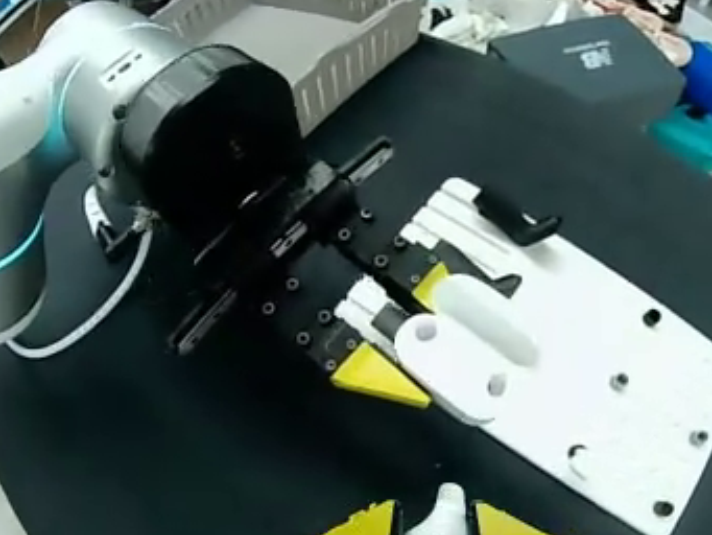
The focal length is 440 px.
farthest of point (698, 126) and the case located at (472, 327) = Point (698, 126)
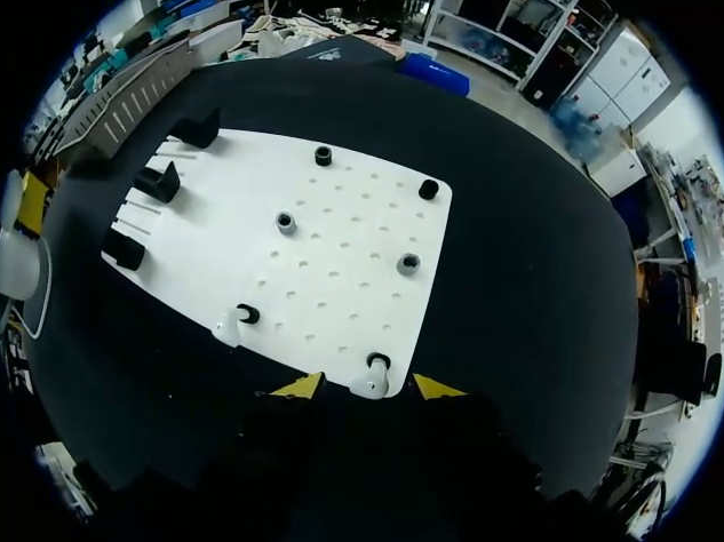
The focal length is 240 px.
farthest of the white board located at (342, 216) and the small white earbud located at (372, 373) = The white board
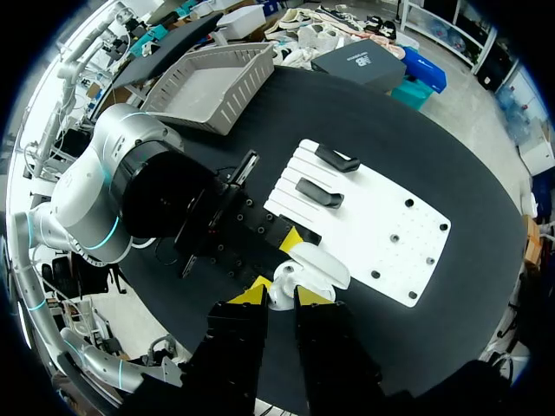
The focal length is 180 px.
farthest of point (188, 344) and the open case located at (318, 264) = Point (188, 344)
